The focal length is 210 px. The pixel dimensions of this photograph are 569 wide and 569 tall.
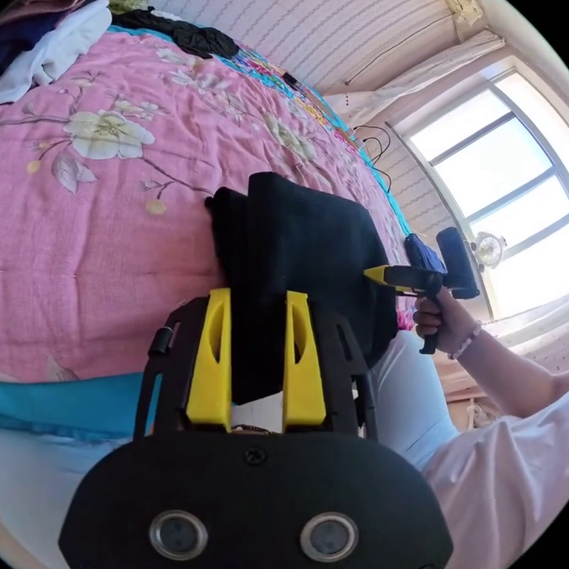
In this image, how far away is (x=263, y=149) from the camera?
32.3 cm

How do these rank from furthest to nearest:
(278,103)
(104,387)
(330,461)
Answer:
(278,103)
(104,387)
(330,461)

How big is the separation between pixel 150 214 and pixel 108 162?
0.071 metres

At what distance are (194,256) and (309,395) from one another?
0.467 ft

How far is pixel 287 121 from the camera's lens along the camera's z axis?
0.479m

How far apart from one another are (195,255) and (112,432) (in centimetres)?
14.6

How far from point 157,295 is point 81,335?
6.0 cm

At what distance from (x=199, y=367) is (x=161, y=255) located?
0.110m

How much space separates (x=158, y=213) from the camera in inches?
5.98

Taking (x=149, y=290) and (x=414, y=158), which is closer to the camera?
(x=149, y=290)

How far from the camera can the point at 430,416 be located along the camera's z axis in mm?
301

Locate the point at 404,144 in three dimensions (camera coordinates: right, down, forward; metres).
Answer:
(1.099, -1.237, 1.505)

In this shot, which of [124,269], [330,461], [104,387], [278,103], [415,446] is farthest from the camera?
[278,103]

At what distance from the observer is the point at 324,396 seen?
67 millimetres

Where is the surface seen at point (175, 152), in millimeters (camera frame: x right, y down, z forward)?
(-113, -143, 183)

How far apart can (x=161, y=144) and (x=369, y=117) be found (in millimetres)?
2245

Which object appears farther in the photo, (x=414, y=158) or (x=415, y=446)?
(x=414, y=158)

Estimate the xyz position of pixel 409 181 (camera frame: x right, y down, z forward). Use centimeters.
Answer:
(107.7, -86.4, 152.6)

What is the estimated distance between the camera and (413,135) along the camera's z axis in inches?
61.20

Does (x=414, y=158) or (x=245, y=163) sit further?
(x=414, y=158)

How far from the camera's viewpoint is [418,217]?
4.937 ft

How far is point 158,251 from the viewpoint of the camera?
0.143 metres

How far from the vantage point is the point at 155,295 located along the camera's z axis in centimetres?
13.3
